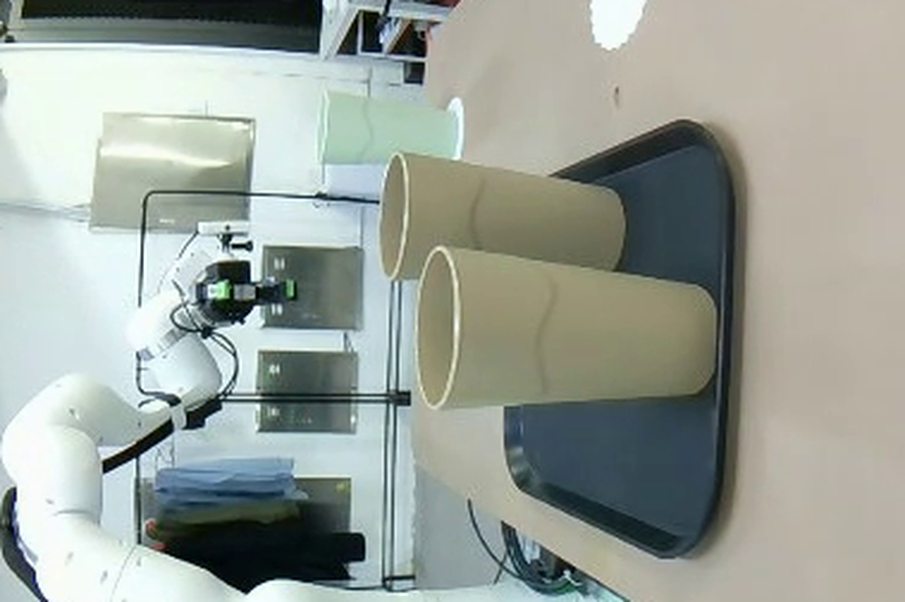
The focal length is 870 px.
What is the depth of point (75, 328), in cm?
402.3
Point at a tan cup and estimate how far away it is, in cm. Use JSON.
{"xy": [440, 201], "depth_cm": 55.2}
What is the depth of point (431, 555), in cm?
419.9
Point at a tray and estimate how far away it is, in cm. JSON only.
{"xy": [631, 467], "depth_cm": 57.8}
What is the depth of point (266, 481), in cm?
411.4
